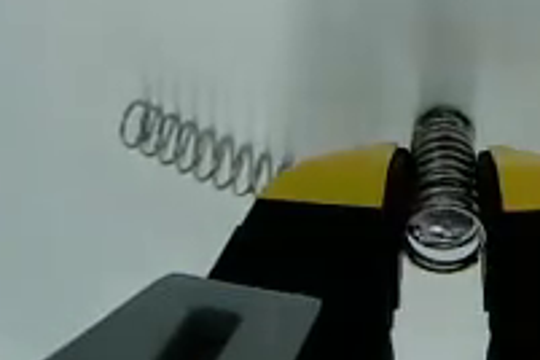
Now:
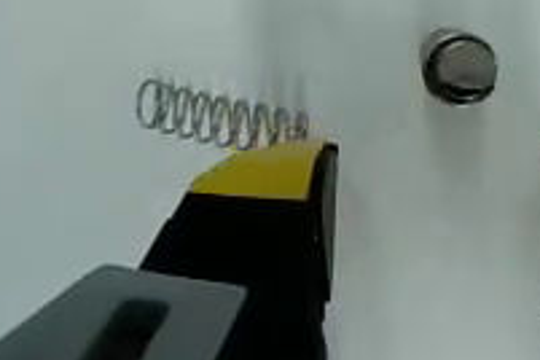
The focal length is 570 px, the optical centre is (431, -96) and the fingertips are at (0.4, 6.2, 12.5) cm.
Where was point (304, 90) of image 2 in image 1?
[293, 133]
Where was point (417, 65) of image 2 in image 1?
[410, 128]
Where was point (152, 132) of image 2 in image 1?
[134, 153]
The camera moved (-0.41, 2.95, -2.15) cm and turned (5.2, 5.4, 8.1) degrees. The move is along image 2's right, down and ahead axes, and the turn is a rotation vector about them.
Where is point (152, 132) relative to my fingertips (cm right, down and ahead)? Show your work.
Same point in image 1: (134, 153)
Lens distortion: too large to triangulate
Depth: about 15.6 cm
Right of the camera: about -8.9 cm
Down from the camera: about 7.3 cm
Offset = (right, down, depth) - fingertips = (-8.9, 7.3, 15.6) - (0.4, 6.2, 12.5) = (-9.3, 1.1, 3.1) cm
Between the fingers? no
